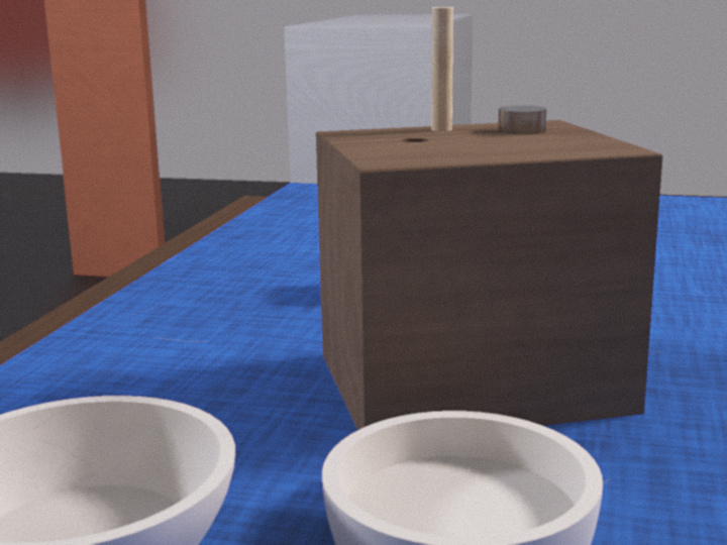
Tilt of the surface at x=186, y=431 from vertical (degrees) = 16 degrees
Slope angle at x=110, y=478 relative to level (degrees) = 55 degrees
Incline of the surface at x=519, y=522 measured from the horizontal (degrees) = 0 degrees
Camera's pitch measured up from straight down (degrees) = 73 degrees
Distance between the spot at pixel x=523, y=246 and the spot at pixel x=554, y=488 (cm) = 7 centimetres
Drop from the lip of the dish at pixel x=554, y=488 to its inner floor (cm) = 1 centimetre
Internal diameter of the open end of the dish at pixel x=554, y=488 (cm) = 6 centimetres
